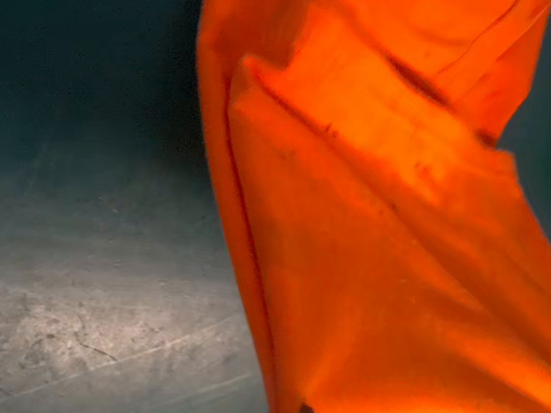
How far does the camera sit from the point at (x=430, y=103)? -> 22.4 cm
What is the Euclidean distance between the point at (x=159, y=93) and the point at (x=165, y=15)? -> 3.1 cm
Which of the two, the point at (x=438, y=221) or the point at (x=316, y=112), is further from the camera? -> the point at (x=438, y=221)
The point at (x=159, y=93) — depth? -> 17.9 cm
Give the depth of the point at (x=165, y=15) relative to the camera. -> 17.1 cm
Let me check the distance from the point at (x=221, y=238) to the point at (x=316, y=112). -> 7.5 cm
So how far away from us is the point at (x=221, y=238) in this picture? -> 21.2 cm
